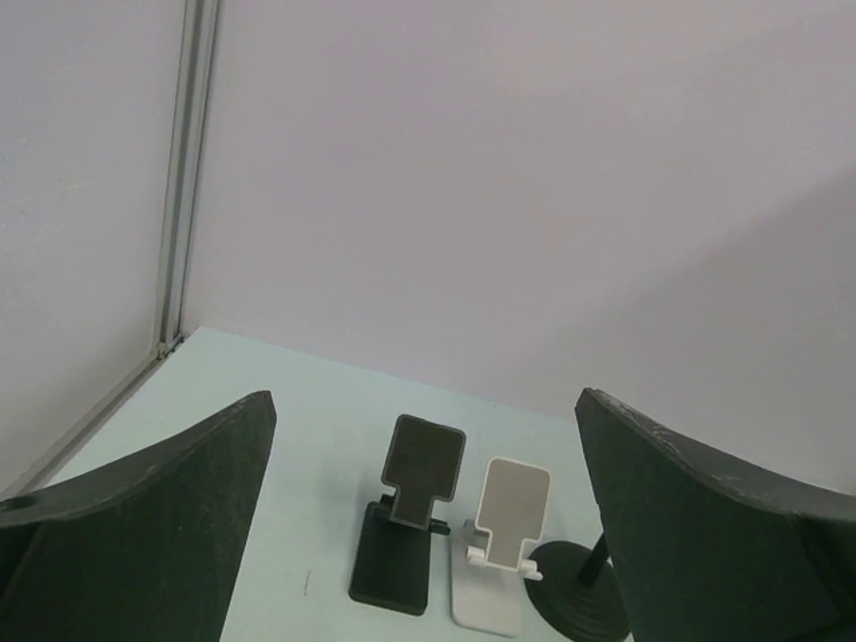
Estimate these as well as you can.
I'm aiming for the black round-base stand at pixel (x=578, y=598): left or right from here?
right
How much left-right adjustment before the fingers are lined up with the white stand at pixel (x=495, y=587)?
right by 6.2 cm
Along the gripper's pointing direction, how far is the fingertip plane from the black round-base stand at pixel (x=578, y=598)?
3.2 cm
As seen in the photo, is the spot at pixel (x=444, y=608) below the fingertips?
yes
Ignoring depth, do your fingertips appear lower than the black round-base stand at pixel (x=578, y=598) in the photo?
no
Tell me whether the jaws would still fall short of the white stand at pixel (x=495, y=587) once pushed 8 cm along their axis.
no
